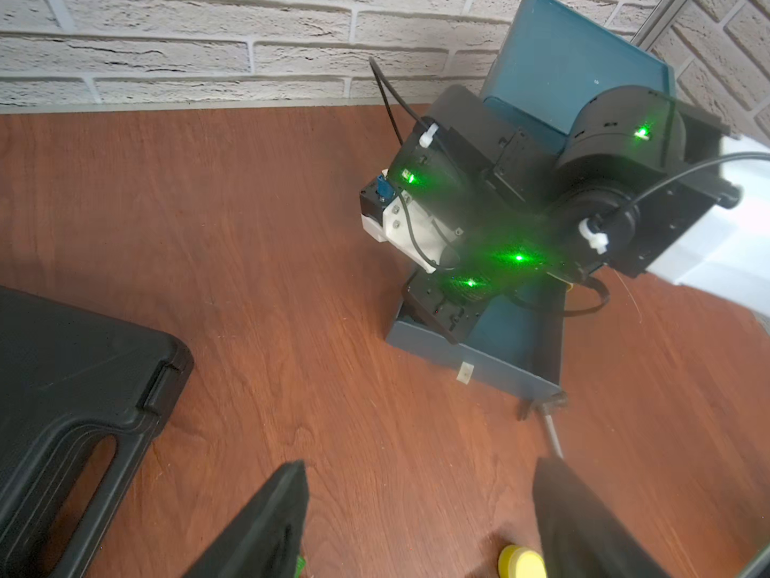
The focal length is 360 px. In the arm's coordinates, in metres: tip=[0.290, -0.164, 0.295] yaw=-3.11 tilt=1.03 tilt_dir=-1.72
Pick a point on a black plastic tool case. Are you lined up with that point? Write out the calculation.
Black plastic tool case: pixel (41, 375)
Spot straight below the gripper: (336, 485)
Error right in the picture ~ -0.219 m
Error up in the picture ~ 0.062 m
Picture right, in the arm's axes = (cos(yaw), sin(yaw)) = (cos(-3.11), sin(-3.11)) = (-1.000, -0.032)
Picture up, in the arm's axes = (-sin(yaw), cos(yaw)) = (0.032, -1.000)
Move = error right * picture right + error up * picture up = -0.219 * (-1.000, -0.032) + 0.062 * (0.032, -1.000) = (0.221, -0.055) m
Goal = tip + move = (0.290, -0.164) + (0.221, -0.055) = (0.511, -0.219) m
Distance to move = sqrt(0.221**2 + (-0.055)**2) = 0.228 m
Lined up (within 0.02 m)? 0.228 >= 0.02, so no
